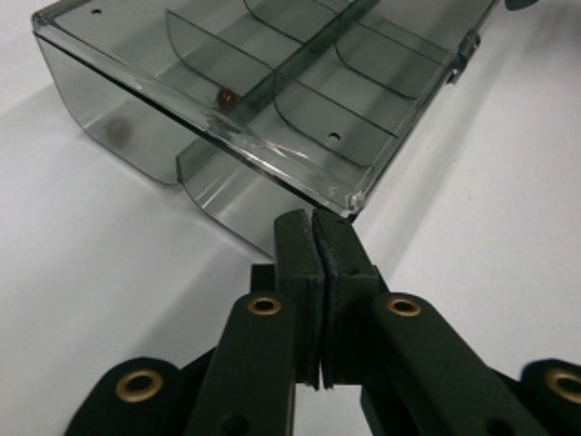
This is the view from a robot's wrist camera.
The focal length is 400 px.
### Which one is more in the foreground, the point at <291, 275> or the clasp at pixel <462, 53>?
The point at <291, 275>

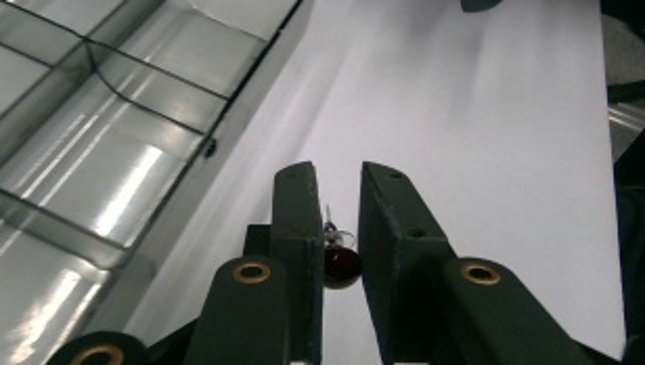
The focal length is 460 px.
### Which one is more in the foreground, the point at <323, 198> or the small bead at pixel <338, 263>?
The small bead at pixel <338, 263>

